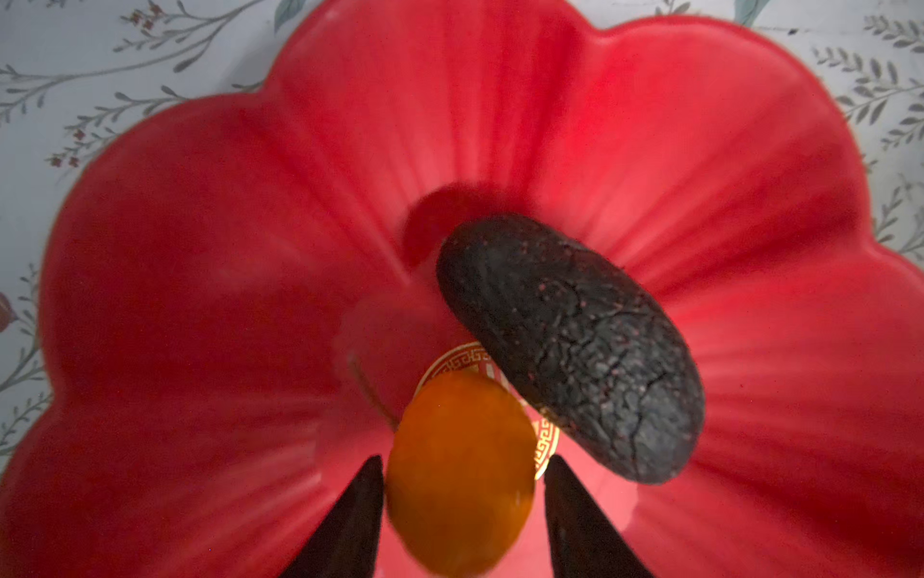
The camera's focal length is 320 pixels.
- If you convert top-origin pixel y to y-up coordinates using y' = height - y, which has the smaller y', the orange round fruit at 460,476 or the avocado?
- the orange round fruit
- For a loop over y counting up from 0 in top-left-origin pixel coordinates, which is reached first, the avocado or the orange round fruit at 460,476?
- the avocado
